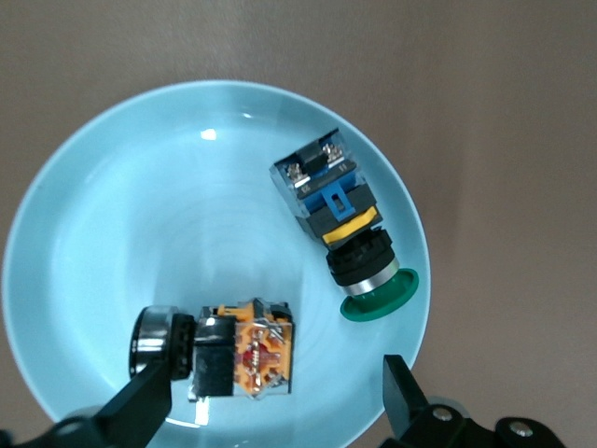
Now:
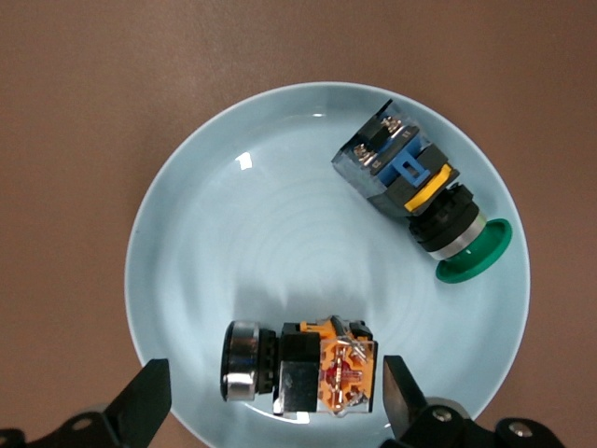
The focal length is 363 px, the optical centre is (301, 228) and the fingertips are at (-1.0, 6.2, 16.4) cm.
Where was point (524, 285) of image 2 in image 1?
[418, 335]
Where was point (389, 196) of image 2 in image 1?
[310, 223]
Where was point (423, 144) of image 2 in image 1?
[358, 181]
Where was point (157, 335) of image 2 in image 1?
[40, 314]
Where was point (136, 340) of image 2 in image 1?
[11, 319]
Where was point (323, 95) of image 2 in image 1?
[277, 102]
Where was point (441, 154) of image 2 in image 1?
[371, 196]
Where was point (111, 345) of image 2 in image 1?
out of view
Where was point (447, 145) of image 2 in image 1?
[381, 188]
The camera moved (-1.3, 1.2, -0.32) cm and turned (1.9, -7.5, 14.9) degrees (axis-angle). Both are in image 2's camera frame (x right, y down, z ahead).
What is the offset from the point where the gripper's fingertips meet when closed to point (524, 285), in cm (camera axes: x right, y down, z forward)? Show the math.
In image 1: (418, 335)
Lens distortion: small
Corrected for the turn = (418, 335) rotated by (-1.9, 7.5, -14.9) degrees = (501, 312)
Shift in y = 312 − 285 = 27 px
Pixels from centre = 312 − 228 = 84 px
Depth = (focal length × move down − pixels from centre × move ahead) / shift = (363 × 1.2 − 84 × (-0.32)) / 27 = (435.6 − (-26.88)) / 27 = 462.48 / 27 = 17.1 cm
Right of the camera = (x − centre x) × depth / focal length = (524 − 301) × 17.1 / 363 = 10.5 cm
Down from the camera = (y − centre y) × depth / focal length = (285 − 228) × 17.1 / 363 = 2.7 cm
Offset = (right, down, depth) − fingertips = (10.5, 2.7, 17.1) − (-1.0, 6.2, 16.4) = (11.5, -3.5, 0.7) cm
Between the fingers? no
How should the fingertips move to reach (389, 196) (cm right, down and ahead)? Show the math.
In image 1: (310, 223)
Lens distortion: small
Corrected for the turn = (310, 223) rotated by (-1.9, 7.5, -14.9) degrees = (357, 227)
Shift in x = 357 − 389 = -32 px
Pixels from centre = 357 − 301 = 56 px
Depth = (focal length × move right − pixels from centre × move ahead) / shift = (363 × (-1.3) − 56 × (-0.32)) / (-32) = (-471.9 − (-17.92)) / (-32) = -453.98 / (-32) = 14.2 cm
Right of the camera = (x − centre x) × depth / focal length = (389 − 301) × 14.2 / 363 = 3.4 cm
Down from the camera = (y − centre y) × depth / focal length = (196 − 228) × 14.2 / 363 = -1.3 cm
Offset = (right, down, depth) − fingertips = (3.4, -1.3, 14.2) − (-1.0, 6.2, 16.4) = (4.4, -7.5, -2.2) cm
Between the fingers? no
